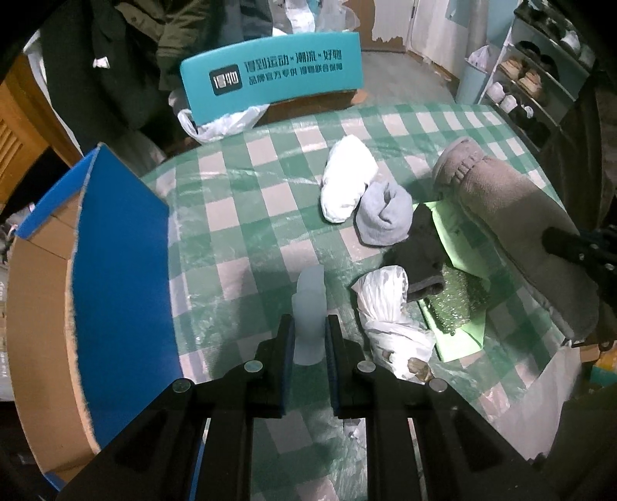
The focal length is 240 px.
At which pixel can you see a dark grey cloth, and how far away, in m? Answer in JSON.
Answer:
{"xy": [420, 254], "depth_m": 0.174}

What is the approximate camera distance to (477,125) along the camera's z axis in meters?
0.272

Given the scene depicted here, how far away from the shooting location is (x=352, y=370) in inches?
3.09

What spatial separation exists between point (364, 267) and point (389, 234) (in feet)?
0.136

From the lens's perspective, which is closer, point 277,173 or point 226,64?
point 277,173

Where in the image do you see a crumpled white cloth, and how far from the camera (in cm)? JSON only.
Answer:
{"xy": [385, 308], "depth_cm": 16.2}

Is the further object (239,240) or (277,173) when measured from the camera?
(277,173)

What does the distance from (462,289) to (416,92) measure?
1233 mm

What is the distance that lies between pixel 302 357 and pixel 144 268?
139mm

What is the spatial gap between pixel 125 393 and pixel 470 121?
20.59 inches

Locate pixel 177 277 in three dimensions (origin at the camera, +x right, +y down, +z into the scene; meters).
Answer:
(-0.117, 0.016, 0.191)

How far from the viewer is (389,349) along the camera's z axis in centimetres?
14.9

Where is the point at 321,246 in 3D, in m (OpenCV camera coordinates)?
(0.013, -0.012, 0.218)

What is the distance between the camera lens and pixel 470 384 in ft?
0.514

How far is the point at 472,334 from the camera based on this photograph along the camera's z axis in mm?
177

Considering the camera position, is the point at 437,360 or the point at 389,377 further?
the point at 437,360

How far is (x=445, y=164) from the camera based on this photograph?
0.551ft

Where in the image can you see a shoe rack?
(531, 84)

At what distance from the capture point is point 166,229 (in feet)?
0.675

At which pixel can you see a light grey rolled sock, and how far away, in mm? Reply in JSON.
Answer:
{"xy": [383, 218], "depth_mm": 184}

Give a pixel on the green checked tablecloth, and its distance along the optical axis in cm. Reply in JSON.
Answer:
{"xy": [247, 200], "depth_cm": 22.8}

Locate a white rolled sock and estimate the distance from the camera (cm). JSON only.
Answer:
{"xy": [346, 179], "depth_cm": 20.4}

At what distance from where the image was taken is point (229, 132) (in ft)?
1.178
